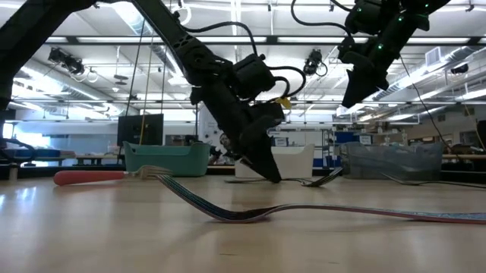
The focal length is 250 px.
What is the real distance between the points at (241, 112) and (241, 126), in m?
0.080
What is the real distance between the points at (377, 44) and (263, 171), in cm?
35.7
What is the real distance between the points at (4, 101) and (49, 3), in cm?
17.6
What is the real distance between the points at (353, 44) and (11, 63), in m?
0.623
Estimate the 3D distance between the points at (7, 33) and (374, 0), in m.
0.677
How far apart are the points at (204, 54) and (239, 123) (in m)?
0.131
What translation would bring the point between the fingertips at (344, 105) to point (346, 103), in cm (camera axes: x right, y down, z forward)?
-0.3, -0.3, -1.9
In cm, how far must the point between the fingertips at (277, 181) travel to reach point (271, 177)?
2.3
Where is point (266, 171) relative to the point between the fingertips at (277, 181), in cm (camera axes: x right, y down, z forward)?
-2.0, -2.1, -1.7
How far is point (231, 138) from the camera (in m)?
0.418
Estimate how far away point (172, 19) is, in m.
0.430
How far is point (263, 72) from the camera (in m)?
0.449
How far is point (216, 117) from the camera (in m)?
0.437
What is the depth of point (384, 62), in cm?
50.4
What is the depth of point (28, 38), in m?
0.392
